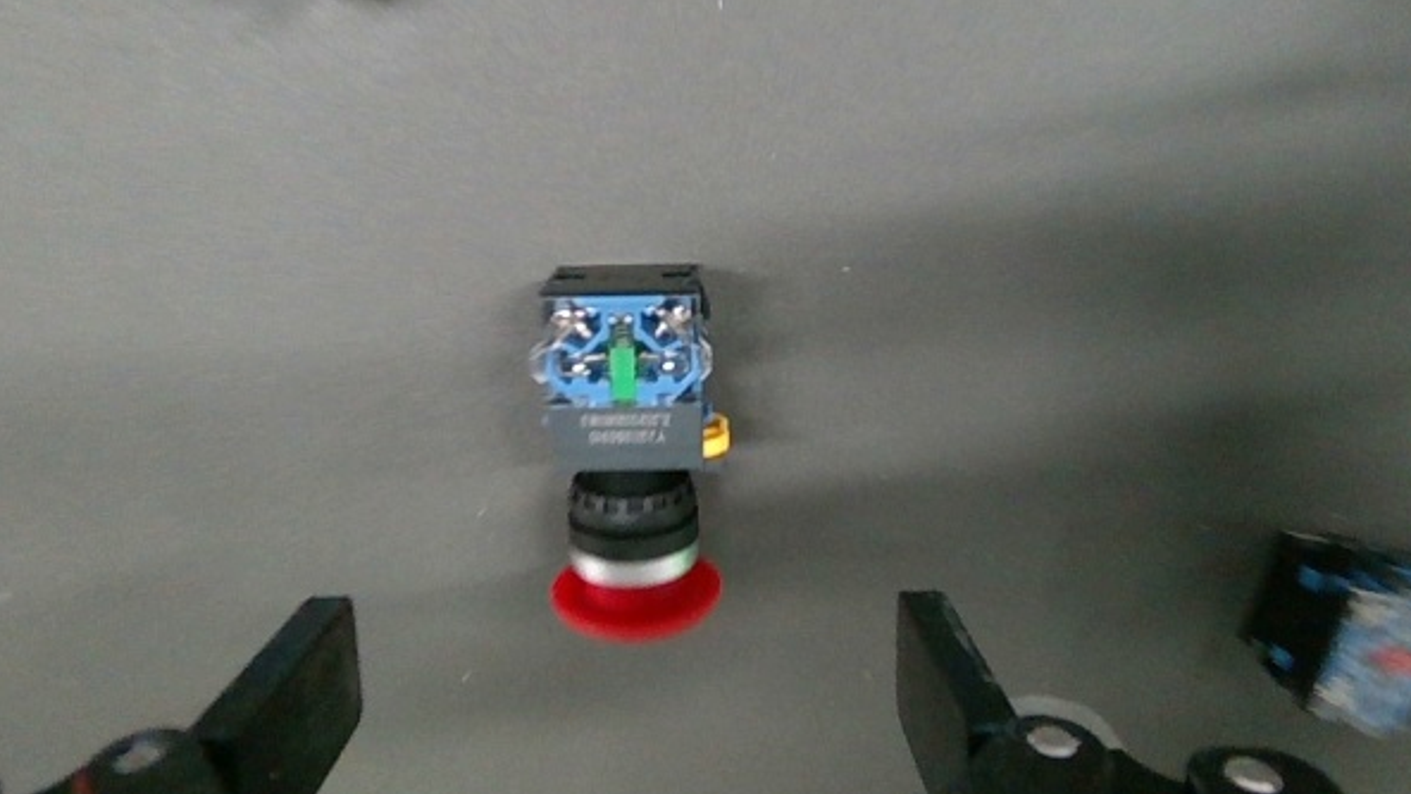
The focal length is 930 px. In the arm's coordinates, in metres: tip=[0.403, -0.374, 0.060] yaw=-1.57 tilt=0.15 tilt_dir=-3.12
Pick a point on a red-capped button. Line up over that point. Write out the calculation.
Red-capped button: at (628, 439)
Going straight down, the gripper lands at: (640, 553)
Gap right in the picture ≈ -0.002 m
Gap up in the picture ≈ 0.025 m
Picture right, in the arm's axes = (cos(yaw), sin(yaw)) = (cos(-1.57), sin(-1.57)) = (0.001, -1.000)
Picture up, in the arm's axes = (-sin(yaw), cos(yaw)) = (1.000, 0.001)
Move = gap right × picture right + gap up × picture up = -0.002 × (0.001, -1.000) + 0.025 × (1.000, 0.001) = (0.025, 0.002) m
Goal = tip + move = (0.403, -0.374) + (0.025, 0.002) = (0.428, -0.372) m
Distance to move = √(0.025² + 0.002²) = 0.025 m
Lined up to begin with (within 0.02 m)? 0.025 ≥ 0.02, so no
